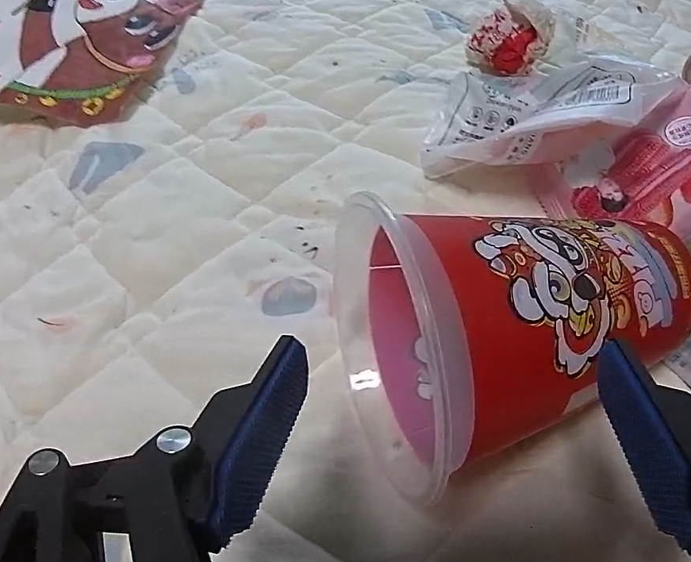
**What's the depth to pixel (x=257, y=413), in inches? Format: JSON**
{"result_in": 3.6}

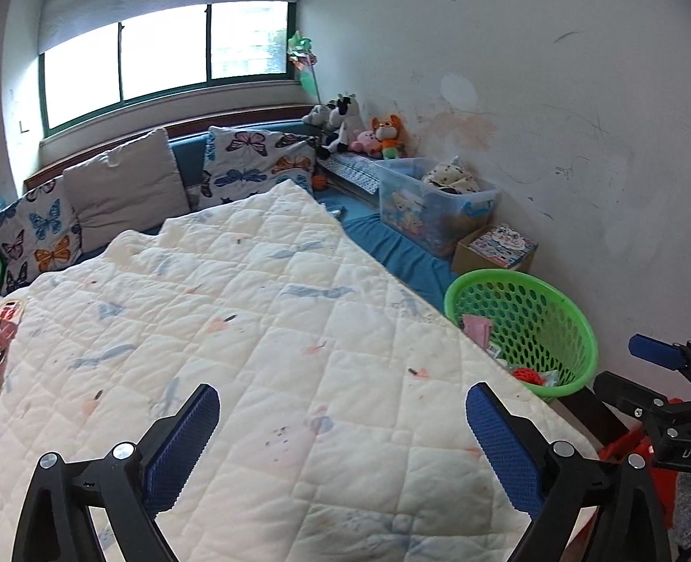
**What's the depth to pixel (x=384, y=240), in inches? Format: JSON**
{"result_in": 44.4}

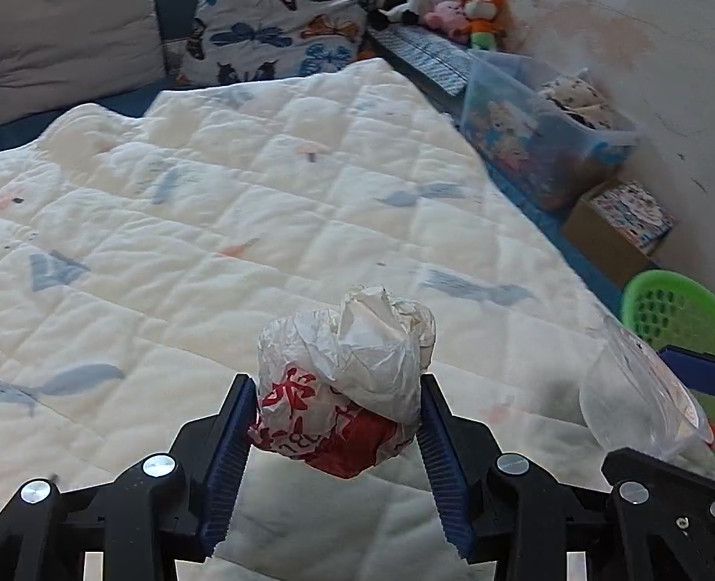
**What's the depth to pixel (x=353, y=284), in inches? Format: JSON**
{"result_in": 10.9}

